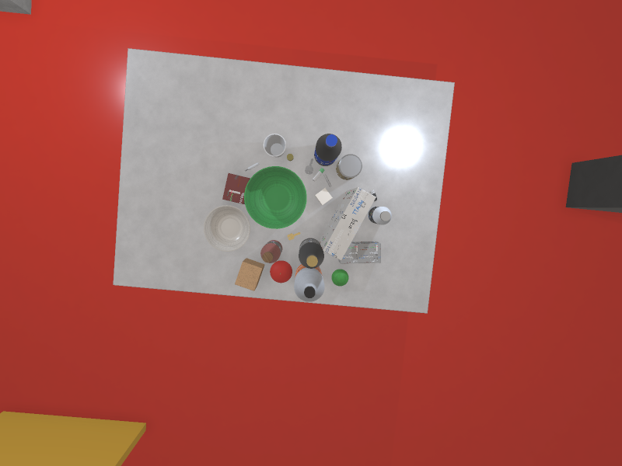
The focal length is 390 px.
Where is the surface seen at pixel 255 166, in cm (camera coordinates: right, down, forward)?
(-18.7, -22.3, 132.5)

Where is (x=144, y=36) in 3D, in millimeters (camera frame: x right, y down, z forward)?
(-818, -963, 1934)

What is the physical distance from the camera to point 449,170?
200.5cm

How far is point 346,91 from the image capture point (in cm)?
131.9

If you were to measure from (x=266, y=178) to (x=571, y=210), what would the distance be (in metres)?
1.655

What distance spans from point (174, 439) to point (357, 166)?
1.774 metres

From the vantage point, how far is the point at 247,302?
203.4cm

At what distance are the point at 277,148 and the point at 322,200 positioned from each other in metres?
0.234

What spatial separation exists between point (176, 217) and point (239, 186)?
0.796ft

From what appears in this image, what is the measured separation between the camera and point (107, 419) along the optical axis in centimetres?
206.5

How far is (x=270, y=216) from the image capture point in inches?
52.21

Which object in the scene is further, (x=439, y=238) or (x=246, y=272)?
(x=439, y=238)

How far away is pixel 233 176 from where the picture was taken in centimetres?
130.6

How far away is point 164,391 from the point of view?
2.059 metres

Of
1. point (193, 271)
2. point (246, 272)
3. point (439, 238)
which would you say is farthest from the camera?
point (439, 238)

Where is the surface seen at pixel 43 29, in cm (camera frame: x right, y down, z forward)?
(-130.7, -99.2, 192.3)

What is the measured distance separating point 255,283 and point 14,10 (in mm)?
1851

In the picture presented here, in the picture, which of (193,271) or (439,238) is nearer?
(193,271)

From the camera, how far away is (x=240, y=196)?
1.311m

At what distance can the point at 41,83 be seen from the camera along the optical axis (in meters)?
1.941

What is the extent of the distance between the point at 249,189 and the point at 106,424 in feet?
5.211

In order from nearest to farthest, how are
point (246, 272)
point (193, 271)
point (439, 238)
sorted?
point (246, 272) < point (193, 271) < point (439, 238)
